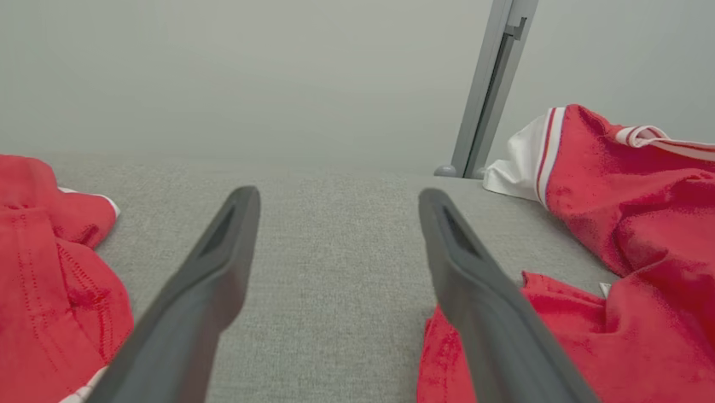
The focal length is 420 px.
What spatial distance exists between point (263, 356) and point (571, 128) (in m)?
0.33

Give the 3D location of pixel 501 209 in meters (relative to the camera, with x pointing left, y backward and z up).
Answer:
(-0.132, -0.388, -0.007)

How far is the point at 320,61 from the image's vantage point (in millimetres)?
647

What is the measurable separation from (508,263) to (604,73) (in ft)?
1.75

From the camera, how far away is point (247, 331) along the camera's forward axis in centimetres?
23.4

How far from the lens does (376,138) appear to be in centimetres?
72.3

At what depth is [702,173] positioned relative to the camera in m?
0.31

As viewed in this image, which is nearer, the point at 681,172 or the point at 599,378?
the point at 599,378

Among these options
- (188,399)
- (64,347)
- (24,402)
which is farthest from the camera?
(64,347)

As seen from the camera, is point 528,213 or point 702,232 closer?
point 702,232

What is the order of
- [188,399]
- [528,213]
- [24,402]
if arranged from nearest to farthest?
[188,399]
[24,402]
[528,213]

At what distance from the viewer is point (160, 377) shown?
0.202ft

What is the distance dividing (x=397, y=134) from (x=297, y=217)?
42.1cm

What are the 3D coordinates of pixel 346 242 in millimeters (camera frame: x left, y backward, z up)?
(8, -312, -30)

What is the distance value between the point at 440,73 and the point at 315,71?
7.95 inches

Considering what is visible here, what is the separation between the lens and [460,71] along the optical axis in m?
0.67

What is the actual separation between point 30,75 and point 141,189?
1.575 ft

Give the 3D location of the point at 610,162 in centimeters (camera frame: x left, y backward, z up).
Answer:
(-22.1, -36.6, 3.4)

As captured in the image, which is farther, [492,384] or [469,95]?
[469,95]

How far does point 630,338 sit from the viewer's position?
0.713 feet

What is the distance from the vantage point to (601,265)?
32.5 centimetres

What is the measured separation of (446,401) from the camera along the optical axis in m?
0.20
